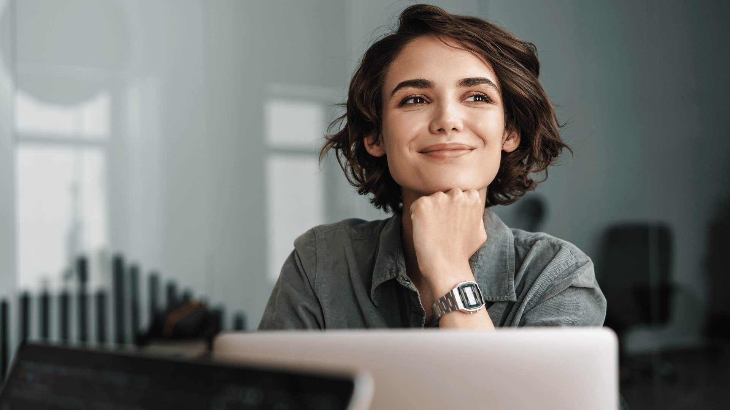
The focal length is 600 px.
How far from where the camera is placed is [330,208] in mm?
3084

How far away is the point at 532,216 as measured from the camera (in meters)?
2.92

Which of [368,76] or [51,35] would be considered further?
[51,35]

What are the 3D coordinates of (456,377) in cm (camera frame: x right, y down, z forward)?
(8, 15, 54)

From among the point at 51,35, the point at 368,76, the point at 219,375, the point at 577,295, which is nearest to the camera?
the point at 219,375

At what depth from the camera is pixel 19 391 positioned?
1.84ft

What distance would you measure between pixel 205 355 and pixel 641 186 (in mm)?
2783

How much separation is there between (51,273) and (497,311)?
8.01ft

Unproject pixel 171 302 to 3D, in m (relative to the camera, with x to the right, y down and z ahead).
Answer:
(-0.97, 0.49, 3.01)

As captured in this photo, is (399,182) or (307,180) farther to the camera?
(307,180)

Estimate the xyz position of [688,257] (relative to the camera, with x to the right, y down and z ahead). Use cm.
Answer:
(156, 26, 289)

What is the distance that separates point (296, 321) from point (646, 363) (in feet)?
7.53

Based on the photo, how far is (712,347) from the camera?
2.87m

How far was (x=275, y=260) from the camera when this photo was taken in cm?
308

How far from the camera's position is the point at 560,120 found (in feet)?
9.50

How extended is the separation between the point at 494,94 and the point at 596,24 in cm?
199

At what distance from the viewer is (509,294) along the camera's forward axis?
1155mm

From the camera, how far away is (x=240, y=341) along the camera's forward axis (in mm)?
602

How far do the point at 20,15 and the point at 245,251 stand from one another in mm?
1525

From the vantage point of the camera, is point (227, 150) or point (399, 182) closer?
point (399, 182)

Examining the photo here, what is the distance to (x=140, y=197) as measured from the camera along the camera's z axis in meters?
2.94

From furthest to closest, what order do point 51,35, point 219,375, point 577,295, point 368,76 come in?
point 51,35 → point 368,76 → point 577,295 → point 219,375

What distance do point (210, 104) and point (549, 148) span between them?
2040mm
